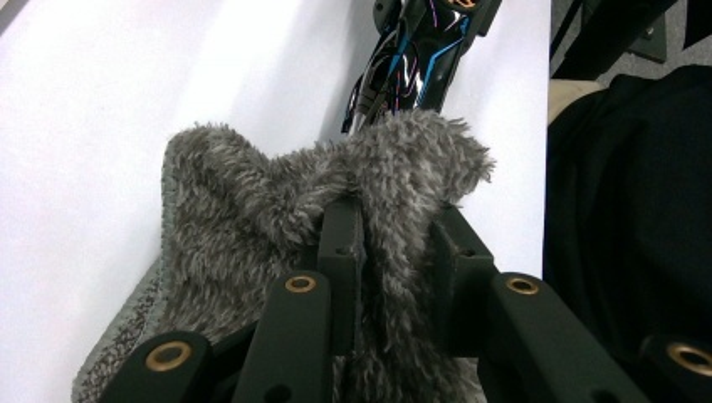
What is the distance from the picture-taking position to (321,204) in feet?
0.307

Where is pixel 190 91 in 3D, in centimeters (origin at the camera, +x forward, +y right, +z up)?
(18.6, -8.5, 5.6)

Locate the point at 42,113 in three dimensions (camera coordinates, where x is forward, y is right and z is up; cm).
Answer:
(17.1, -14.8, 4.2)

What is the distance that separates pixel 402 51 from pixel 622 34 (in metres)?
0.405

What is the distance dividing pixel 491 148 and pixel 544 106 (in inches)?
1.97

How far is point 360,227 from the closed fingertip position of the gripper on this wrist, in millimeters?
27

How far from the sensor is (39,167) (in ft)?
0.537

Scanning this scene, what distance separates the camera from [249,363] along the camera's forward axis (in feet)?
0.165

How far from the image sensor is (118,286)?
0.155m

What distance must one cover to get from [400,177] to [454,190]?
1.5cm

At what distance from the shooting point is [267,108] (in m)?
0.190

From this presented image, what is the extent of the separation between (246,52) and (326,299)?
175mm

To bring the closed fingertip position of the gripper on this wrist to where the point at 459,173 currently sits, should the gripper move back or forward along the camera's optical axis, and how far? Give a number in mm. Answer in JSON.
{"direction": "back", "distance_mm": 21}

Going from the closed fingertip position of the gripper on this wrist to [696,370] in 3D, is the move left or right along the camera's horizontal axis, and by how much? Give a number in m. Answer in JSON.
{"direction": "right", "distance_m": 0.038}

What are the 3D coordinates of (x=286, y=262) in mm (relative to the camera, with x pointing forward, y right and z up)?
(94, -18, -16)

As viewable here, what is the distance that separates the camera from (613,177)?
27.6 centimetres

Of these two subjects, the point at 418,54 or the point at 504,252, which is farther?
the point at 504,252

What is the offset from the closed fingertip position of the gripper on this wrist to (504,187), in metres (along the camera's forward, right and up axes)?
(0.086, 0.072, 0.015)

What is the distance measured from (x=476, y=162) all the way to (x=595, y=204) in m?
0.241

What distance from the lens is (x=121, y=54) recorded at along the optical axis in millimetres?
186

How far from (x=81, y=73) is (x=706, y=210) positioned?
385 millimetres

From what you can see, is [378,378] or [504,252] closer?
[378,378]

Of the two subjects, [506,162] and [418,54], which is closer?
[418,54]

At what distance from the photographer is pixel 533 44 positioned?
0.233 m

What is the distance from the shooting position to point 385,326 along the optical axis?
0.273 feet

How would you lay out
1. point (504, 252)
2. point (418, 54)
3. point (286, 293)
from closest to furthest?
point (286, 293) → point (418, 54) → point (504, 252)

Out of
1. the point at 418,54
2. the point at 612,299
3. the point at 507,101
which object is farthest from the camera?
the point at 612,299
